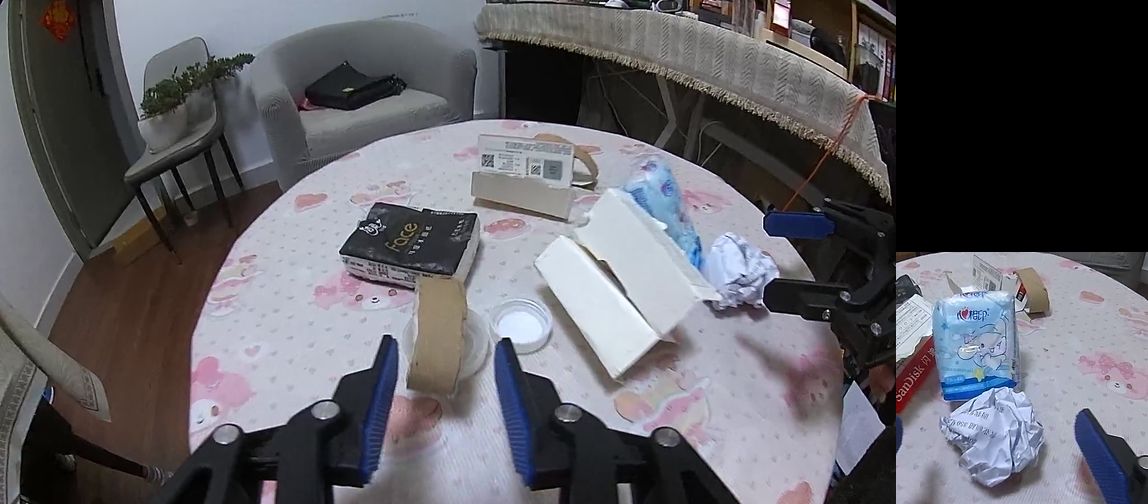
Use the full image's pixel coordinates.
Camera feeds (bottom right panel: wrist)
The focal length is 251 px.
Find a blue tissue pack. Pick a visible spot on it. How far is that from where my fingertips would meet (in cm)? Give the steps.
Where the fingertips would meet: pixel (990, 413), depth ≈ 12.9 cm
Blue tissue pack: pixel (976, 342), depth ≈ 16.6 cm
Ahead = object depth − fingertip depth = 16.6 − 12.9 = 3.7 cm
Right of the fingertips ≈ -0.9 cm
Down from the fingertips ≈ -3.8 cm
Straight-line distance = √(ahead² + right² + down²) = √(3.7² + (-0.9)² + (-3.8)²) = 5.4 cm
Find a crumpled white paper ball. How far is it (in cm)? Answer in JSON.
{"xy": [995, 436], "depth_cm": 12.0}
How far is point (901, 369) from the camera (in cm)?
17.8
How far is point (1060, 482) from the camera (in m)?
0.126
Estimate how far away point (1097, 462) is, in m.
0.086
